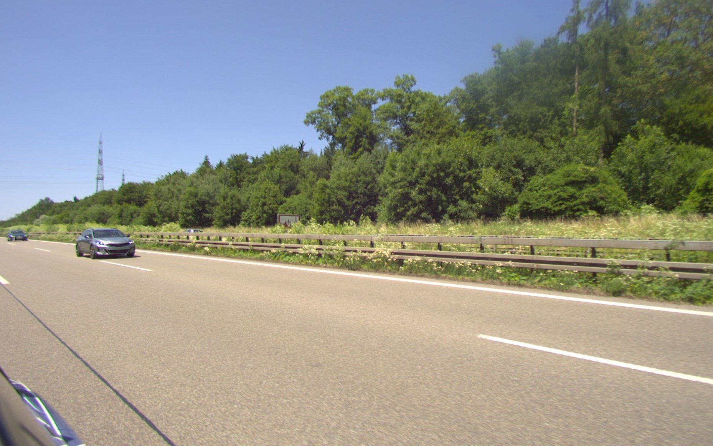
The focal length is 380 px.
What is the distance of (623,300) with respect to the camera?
7.51 m

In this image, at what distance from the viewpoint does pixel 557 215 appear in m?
36.6

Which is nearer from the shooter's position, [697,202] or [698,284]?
[698,284]

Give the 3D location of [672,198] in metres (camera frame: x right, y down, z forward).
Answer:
(27.34, -2.04, 33.56)

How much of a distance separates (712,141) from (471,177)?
23898 mm

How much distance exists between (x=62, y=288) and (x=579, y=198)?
35.9 m

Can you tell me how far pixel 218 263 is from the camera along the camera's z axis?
1579cm

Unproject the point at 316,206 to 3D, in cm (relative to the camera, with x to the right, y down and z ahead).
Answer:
(-613, -242, 5784)

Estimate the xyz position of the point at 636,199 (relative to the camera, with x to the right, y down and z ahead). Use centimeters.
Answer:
(2508, -201, 3466)

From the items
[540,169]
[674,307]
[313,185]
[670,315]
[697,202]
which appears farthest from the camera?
[313,185]

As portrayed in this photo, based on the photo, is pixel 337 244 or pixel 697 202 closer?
pixel 337 244

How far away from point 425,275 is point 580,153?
1397 inches

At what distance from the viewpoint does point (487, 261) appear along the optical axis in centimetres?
1007

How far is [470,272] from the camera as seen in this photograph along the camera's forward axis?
10.2 metres

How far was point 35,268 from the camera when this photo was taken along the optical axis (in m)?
14.5

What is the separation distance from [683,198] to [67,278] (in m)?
44.9

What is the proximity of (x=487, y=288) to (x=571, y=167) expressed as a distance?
103 feet

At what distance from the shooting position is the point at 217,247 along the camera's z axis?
19585 mm

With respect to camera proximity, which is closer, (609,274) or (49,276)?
(609,274)

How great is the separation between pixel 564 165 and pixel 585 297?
1303 inches

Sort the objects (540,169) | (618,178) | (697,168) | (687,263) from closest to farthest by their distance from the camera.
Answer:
1. (687,263)
2. (697,168)
3. (618,178)
4. (540,169)

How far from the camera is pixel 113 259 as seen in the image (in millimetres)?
18943

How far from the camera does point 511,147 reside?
136 feet
